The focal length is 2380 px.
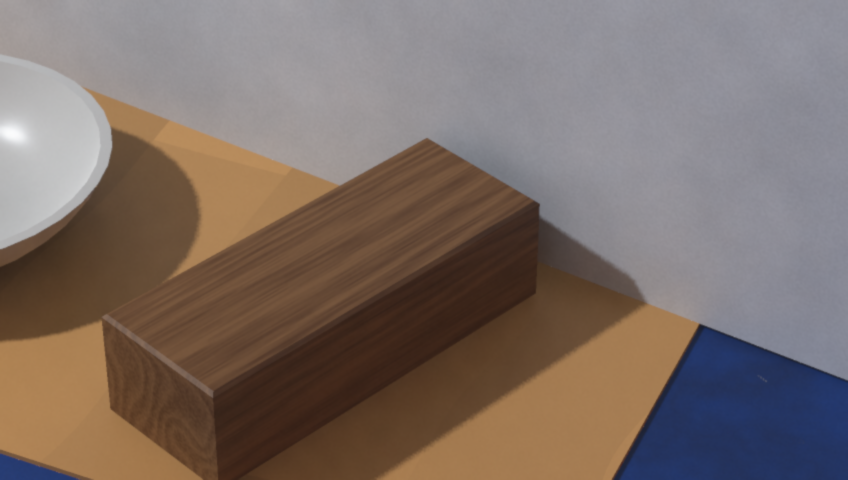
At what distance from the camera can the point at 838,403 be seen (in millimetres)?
570

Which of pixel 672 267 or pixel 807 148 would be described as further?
pixel 672 267

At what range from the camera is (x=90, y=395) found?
56.9cm

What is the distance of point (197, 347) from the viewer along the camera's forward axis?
53.7cm

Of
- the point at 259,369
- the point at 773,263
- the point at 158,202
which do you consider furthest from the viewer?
the point at 158,202

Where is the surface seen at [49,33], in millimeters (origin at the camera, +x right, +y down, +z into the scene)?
(-106, -58, 672)

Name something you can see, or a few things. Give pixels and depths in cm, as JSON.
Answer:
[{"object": "block", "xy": [320, 310], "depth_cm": 54.8}]

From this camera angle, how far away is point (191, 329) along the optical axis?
1.779 ft

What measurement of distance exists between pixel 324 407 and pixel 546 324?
6.7cm

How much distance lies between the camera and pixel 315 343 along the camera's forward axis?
54.3 cm

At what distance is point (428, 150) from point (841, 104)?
0.372 feet

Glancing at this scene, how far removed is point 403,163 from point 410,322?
48 mm

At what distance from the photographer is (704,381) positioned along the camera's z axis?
577 mm

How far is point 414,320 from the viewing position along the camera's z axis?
56.7cm

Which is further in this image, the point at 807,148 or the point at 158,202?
the point at 158,202

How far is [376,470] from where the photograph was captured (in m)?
0.549

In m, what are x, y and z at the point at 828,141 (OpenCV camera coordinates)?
(0.092, -0.022, 0.541)
